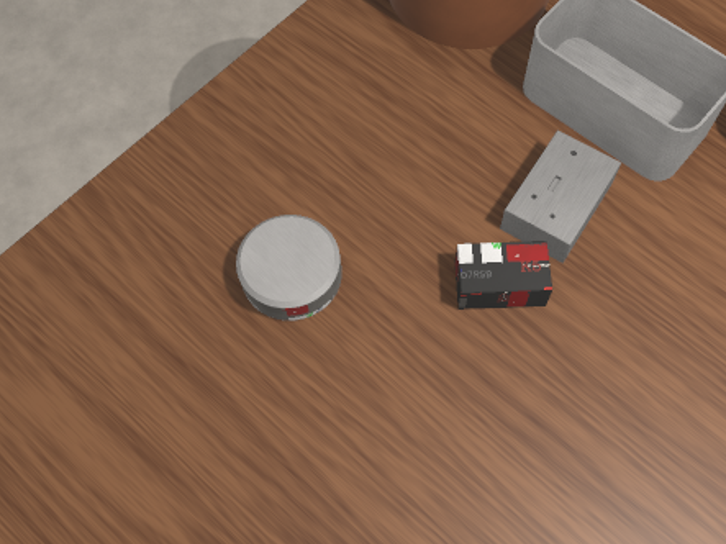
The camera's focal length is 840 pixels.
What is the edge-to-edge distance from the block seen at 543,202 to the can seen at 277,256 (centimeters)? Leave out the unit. 14.3
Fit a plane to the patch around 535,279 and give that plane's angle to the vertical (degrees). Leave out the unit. 90
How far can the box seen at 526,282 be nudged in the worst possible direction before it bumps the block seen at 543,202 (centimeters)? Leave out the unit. 0.7
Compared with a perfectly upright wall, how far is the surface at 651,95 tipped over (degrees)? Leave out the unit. 90
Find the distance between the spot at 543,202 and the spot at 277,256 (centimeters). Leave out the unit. 22.6
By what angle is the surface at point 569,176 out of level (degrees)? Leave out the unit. 1
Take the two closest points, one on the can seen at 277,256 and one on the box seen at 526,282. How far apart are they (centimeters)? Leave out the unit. 9.7
